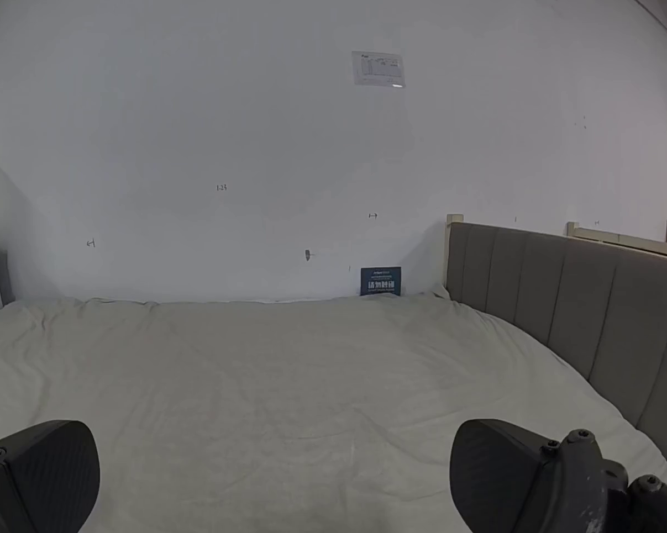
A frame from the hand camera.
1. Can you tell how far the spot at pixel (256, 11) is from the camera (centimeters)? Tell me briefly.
The camera sees the spot at pixel (256, 11) at a depth of 105.1 cm.
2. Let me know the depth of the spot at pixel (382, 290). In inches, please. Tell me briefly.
Looking through the camera, the spot at pixel (382, 290) is about 53.1 in away.
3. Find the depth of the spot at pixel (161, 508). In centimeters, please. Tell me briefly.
The estimated depth of the spot at pixel (161, 508) from the camera is 28.2 cm.
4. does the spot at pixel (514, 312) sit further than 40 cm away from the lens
yep
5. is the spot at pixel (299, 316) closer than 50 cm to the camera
nope
